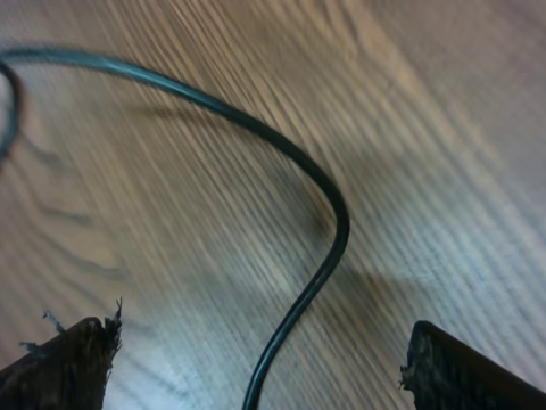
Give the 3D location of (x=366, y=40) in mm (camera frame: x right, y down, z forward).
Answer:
(41, -73, 163)

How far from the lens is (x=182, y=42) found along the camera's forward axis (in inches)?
7.07

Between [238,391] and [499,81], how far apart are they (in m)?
0.170

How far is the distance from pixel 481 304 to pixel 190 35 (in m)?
0.176

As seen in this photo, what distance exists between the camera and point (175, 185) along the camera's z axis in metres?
0.173

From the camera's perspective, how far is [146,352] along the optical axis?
6.63 inches

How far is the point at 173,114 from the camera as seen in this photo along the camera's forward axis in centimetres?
17.7

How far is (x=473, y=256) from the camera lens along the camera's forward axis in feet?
0.484

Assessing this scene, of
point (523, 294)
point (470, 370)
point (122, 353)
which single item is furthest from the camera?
point (122, 353)

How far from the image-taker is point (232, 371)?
6.32 inches

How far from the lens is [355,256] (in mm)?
156

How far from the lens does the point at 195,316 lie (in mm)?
166

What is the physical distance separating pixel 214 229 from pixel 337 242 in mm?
55

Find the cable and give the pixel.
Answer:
[341, 218]

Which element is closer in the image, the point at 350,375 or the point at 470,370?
the point at 470,370

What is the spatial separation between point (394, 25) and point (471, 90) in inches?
1.71

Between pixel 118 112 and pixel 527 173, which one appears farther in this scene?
pixel 118 112

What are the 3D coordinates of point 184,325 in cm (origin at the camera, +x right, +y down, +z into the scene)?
(-4.0, 5.4, 16.6)
